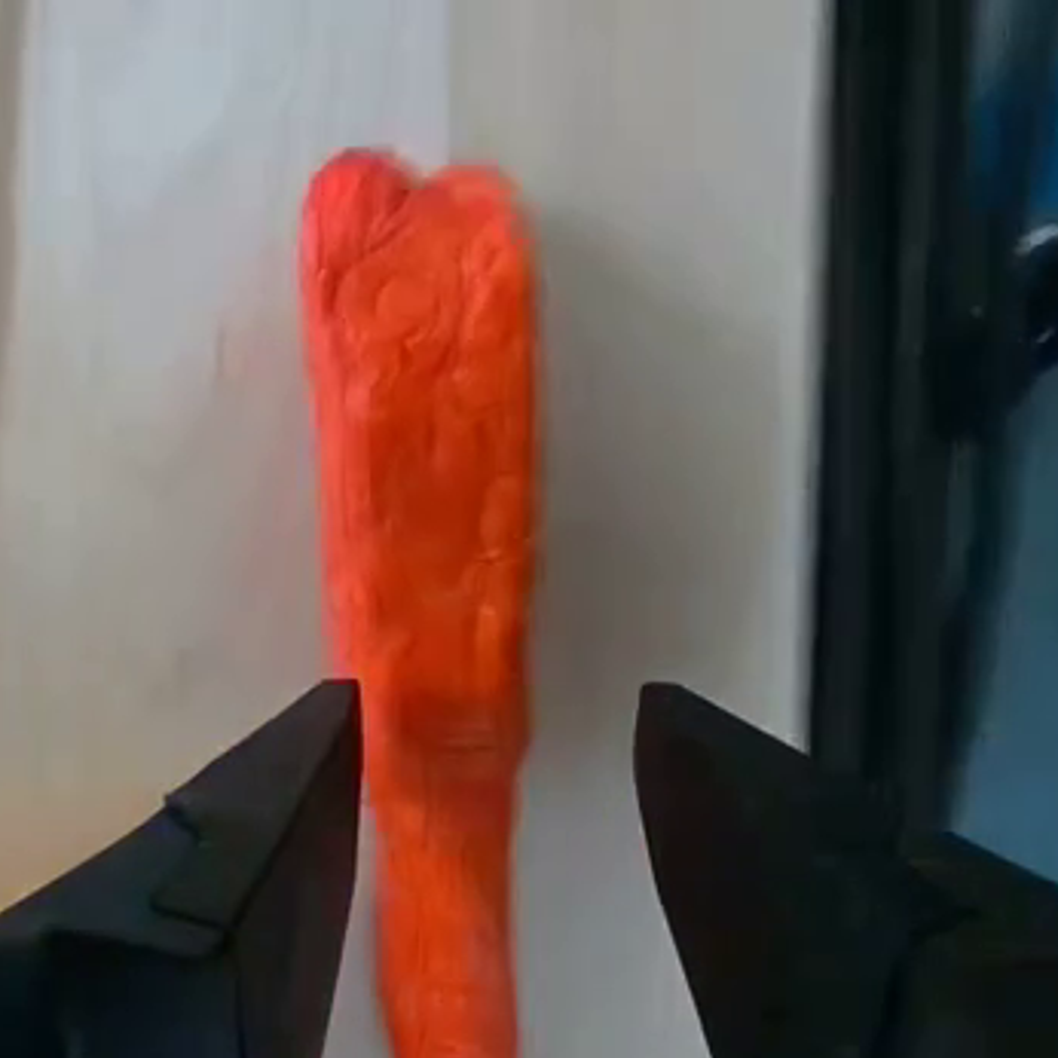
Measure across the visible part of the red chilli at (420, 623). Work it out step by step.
True size ≈ 2.4 cm
Endpoints: (328, 628), (527, 619)
Apparent size = √((527 − 328)² + (628 − 619)²) = 199 px
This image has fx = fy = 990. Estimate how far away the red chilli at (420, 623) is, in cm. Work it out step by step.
Distance = focal length × true size ÷ apparent size = 990 × 2.4 ÷ 199 = 11.9 cm
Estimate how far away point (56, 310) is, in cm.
11.9
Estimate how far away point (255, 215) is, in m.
0.12
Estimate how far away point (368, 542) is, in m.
0.11
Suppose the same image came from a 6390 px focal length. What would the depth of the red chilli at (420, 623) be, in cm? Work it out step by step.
Distance = focal length × true size ÷ apparent size = 6390 × 2.4 ÷ 199 = 77.1 cm
